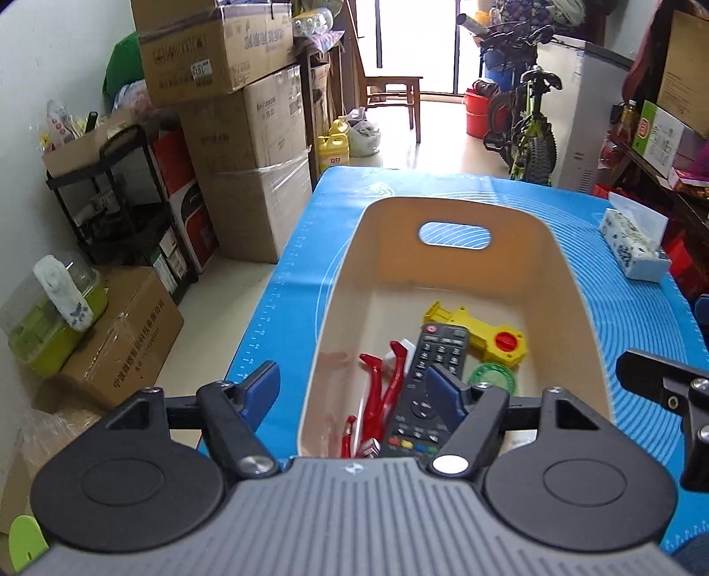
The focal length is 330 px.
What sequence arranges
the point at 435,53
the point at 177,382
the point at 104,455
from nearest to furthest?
the point at 104,455 < the point at 177,382 < the point at 435,53

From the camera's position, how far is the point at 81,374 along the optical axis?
563 mm

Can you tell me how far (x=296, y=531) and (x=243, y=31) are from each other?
0.93 metres

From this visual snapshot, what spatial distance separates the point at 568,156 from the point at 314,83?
1240 millimetres

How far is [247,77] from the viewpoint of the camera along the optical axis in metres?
0.69

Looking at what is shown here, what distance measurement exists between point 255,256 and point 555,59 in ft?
5.63

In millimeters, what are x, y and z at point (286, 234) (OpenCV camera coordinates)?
(-247, -195, 1133)

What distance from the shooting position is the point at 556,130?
1.30 meters

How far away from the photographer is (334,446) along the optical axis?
0.799 ft

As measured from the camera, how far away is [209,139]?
829mm

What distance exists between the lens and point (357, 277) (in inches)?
12.50

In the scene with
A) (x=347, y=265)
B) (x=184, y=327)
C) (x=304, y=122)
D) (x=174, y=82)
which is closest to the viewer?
(x=347, y=265)

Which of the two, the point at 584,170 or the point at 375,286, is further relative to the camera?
the point at 584,170

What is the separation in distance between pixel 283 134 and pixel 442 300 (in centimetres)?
85.2

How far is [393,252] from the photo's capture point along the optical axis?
1.240 ft

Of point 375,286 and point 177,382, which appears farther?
point 177,382

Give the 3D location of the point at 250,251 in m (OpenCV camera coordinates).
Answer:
(-0.378, -0.138, 1.130)

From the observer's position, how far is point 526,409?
89 mm

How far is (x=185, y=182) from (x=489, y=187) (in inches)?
35.30

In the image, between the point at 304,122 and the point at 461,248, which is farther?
the point at 304,122

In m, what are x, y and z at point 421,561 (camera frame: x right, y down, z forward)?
(0.009, 0.039, 0.035)

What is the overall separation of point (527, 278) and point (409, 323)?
0.485ft

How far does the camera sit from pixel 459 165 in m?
1.69
